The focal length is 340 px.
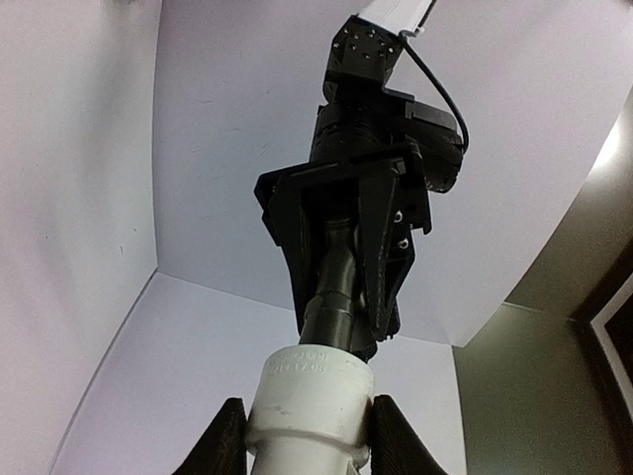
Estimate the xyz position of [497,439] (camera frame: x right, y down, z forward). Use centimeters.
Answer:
(56.4, 60.2, 78.9)

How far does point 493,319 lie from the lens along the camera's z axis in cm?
119.7

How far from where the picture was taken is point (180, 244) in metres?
0.846

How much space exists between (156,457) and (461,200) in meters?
0.843

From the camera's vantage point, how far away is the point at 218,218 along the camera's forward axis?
783mm

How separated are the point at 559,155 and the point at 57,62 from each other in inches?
35.18

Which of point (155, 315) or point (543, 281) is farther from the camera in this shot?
point (543, 281)

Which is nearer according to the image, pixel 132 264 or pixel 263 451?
pixel 263 451

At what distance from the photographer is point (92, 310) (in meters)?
0.569

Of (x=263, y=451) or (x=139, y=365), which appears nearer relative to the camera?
(x=263, y=451)

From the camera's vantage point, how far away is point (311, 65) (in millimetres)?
558

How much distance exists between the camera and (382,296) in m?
0.145

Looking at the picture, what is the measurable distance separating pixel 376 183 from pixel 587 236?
1.439m

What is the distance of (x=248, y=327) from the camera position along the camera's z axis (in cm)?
89.0

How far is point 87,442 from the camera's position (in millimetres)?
520

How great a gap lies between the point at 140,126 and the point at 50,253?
0.311 m

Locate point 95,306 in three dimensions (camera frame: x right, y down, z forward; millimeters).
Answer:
(-423, 135, 577)

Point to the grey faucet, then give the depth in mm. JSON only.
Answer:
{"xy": [338, 286], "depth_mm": 140}

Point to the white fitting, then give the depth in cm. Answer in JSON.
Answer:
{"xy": [310, 395], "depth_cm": 8.2}
